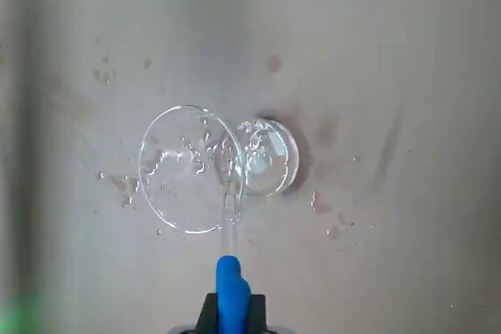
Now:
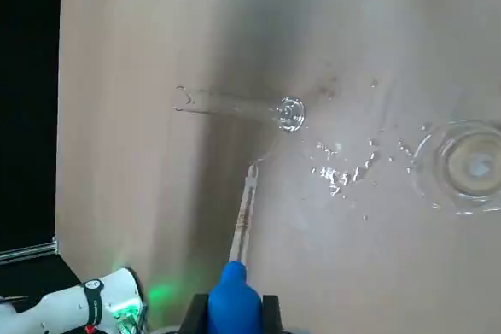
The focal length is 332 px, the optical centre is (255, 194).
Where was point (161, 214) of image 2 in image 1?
out of view
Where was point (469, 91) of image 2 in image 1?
[240, 73]
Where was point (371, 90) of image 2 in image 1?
[147, 75]
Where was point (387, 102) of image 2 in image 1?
[164, 89]
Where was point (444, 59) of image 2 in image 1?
[212, 34]
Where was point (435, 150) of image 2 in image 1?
[217, 146]
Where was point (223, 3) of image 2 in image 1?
out of view
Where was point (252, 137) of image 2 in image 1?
[35, 138]
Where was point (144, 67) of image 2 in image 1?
out of view
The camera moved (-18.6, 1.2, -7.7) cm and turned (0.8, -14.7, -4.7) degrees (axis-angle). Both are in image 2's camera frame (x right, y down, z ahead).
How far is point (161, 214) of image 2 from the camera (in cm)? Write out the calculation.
Match in image 1: out of view, so can't triangulate
Depth by eye ≈ 89.1 cm
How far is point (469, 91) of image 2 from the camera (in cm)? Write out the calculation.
Match in image 1: (240, 73)
Lens distortion: small
Without the rotation = (240, 73) rotated by (-0.8, 14.7, 4.7) degrees = (336, 78)
Disparity in x = 336 - 469 = -133 px
Pixels from centre = 336 - 255 = 81 px
Depth = (focal length × move right - pixels from centre × move ahead) / disparity = (332 × (-18.6) - 81 × (-7.7)) / (-133) = (-6175.2 - (-623.7)) / (-133) = -5551.5 / (-133) = 41.7 cm
